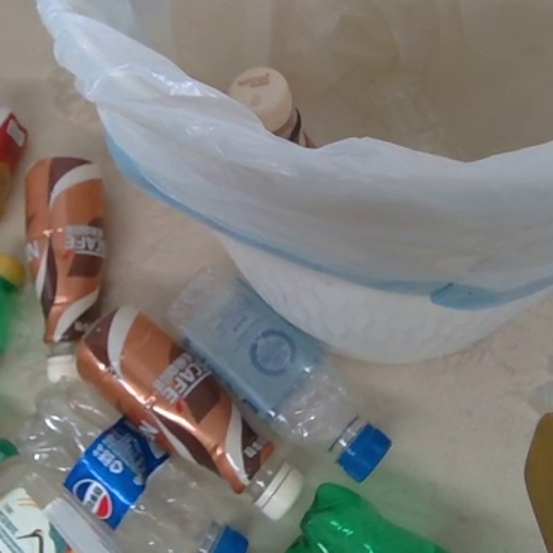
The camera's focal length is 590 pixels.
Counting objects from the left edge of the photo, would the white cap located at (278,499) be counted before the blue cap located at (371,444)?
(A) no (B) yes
(B)
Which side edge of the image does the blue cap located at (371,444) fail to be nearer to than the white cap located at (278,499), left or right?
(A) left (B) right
(A)
